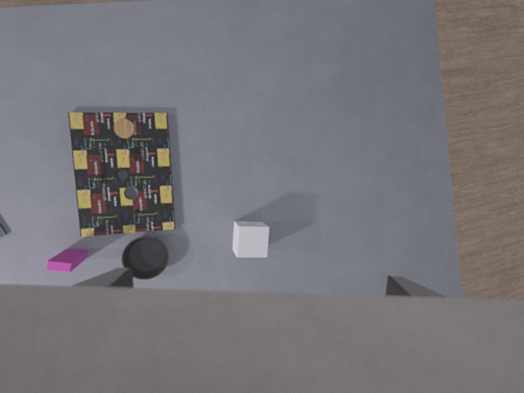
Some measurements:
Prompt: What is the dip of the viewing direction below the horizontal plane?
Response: 75 degrees

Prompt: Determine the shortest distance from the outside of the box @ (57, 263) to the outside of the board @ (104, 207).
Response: 2.1 centimetres

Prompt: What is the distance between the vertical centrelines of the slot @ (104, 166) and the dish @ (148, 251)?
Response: 14.5 centimetres

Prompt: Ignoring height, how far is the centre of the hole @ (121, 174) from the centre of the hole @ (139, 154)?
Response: 3.9 centimetres

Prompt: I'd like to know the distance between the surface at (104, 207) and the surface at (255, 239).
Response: 22.5 centimetres

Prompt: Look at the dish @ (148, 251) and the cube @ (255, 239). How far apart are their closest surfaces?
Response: 9.9 centimetres

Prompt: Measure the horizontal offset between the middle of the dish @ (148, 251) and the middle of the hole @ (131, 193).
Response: 9.8 centimetres

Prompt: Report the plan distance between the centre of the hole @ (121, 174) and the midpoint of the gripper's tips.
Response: 12.7 centimetres

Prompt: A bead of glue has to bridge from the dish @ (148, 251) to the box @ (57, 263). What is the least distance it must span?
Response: 5.0 centimetres

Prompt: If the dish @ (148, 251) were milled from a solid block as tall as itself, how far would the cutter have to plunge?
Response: 1.5 centimetres

